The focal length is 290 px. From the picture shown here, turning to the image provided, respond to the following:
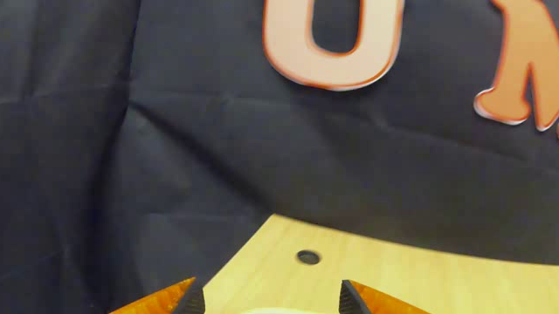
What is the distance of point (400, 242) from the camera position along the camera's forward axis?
65.0 cm

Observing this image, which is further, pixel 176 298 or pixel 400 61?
pixel 400 61

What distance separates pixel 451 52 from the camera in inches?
17.47

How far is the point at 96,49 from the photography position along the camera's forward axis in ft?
1.601

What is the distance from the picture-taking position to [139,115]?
2.169ft

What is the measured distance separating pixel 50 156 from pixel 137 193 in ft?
0.943

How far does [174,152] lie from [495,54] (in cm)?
80.9

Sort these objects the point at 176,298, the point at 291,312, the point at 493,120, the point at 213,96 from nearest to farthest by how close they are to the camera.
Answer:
the point at 176,298 → the point at 291,312 → the point at 493,120 → the point at 213,96

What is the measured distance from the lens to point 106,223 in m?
0.637

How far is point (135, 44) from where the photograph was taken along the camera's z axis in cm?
59.9

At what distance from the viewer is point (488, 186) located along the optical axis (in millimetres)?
514

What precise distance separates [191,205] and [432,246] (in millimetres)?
666

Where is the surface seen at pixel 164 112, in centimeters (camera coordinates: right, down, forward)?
(-29.1, -13.2, 66.1)

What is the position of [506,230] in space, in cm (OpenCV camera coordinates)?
(58.3, 20.7, 51.8)

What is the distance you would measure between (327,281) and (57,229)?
0.638 meters

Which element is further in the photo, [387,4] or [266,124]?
[266,124]

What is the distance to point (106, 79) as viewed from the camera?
548 mm

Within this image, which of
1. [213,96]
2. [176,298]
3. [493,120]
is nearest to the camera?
[176,298]

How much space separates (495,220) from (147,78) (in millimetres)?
966

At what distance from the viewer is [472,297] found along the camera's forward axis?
44.4 centimetres

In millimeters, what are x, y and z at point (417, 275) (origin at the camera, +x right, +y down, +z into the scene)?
(323, 309, 541)

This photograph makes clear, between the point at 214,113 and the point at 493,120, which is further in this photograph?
the point at 214,113

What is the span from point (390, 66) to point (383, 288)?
518mm
